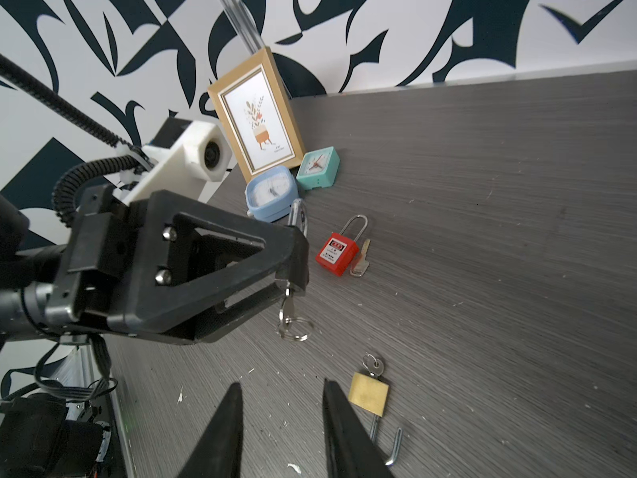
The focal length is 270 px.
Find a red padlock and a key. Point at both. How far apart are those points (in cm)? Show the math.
Red padlock: pixel (339, 249), depth ≈ 35.2 cm
Key: pixel (361, 264), depth ≈ 34.5 cm
Offset in the image plane ≈ 3.2 cm
Depth offset = 35.2 − 34.5 = 0.7 cm
Straight-line distance = √(offset in the image plane² + depth offset²) = √(3.2² + 0.7²) = 3.3 cm
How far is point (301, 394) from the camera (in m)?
0.302
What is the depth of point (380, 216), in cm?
37.1
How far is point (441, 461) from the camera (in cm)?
21.5
